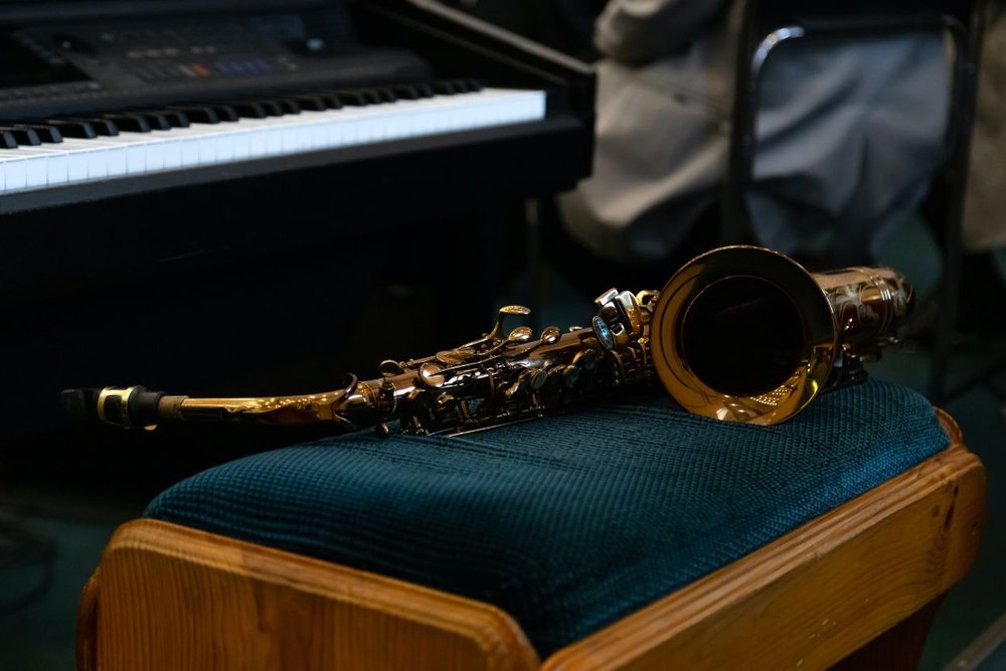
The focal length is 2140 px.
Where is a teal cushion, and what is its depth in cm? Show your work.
Position in the image: (563, 501)
Edge pixels: (147, 513), (944, 447)
Span in the image = sqrt((944 - 147)^2 + (513 - 447)^2) = 800 px
Physical span: about 52.8 cm
Distance from the camera = focal length * physical span / span in the image = 2140 * 52.8 / 800 = 141.2 cm
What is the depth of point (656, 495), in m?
1.411
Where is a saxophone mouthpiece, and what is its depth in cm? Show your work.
Position in the image: (115, 405)
Edge pixels: (62, 401), (157, 408)
Span in the image = sqrt((157 - 62)^2 + (408 - 401)^2) = 95 px
Physical span: about 6.7 cm
Distance from the camera = focal length * physical span / span in the image = 2140 * 6.7 / 95 = 150.9 cm
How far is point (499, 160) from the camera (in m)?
2.043
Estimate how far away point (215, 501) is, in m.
1.431
